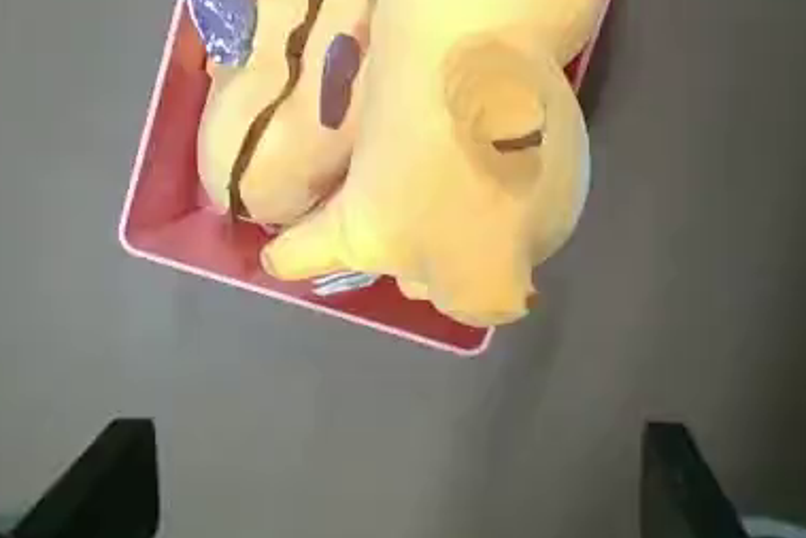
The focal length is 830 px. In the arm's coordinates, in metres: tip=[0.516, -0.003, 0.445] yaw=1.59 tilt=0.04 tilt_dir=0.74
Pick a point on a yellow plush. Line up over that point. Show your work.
Yellow plush: at (460, 192)
Where the gripper would land: (426, 191)
Error right in the picture ≈ 0.017 m
Error up in the picture ≈ 0.001 m
Picture right, in the arm's axes = (cos(yaw), sin(yaw)) = (cos(1.59), sin(1.59)) = (-0.019, 1.000)
Picture up, in the arm's axes = (-sin(yaw), cos(yaw)) = (-1.000, -0.019)
Move = error right × picture right + error up × picture up = 0.017 × (-0.019, 1.000) + 0.001 × (-1.000, -0.019) = (-0.001, 0.017) m
New position = tip + move = (0.516, -0.003) + (-0.001, 0.017) = (0.515, 0.014) m
Length of the move = √((-0.001)² + 0.017²) = 0.017 m
Lined up before the move (within 0.02 m)? 0.017 < 0.02, so yes
